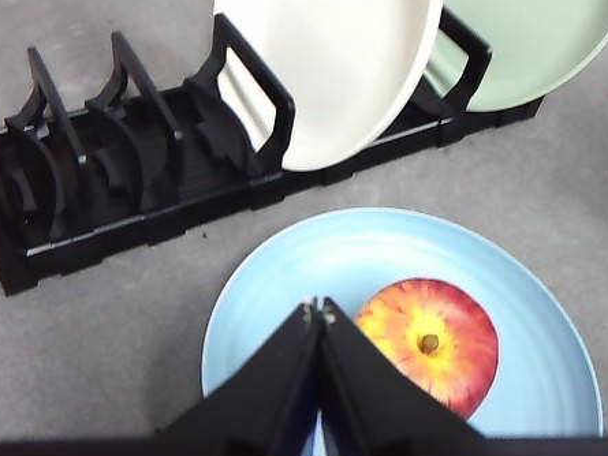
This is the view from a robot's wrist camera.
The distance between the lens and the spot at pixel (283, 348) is 10.7 centimetres.
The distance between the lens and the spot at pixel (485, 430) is 32.1 centimetres.
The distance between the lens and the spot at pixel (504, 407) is 32.9 centimetres.
